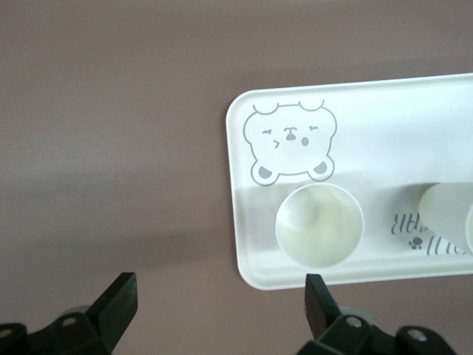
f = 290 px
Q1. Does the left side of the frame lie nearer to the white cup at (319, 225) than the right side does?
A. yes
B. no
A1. B. no

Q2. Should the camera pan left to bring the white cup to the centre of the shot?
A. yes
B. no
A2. B. no

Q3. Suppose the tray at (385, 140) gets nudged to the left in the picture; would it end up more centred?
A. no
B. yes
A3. B. yes

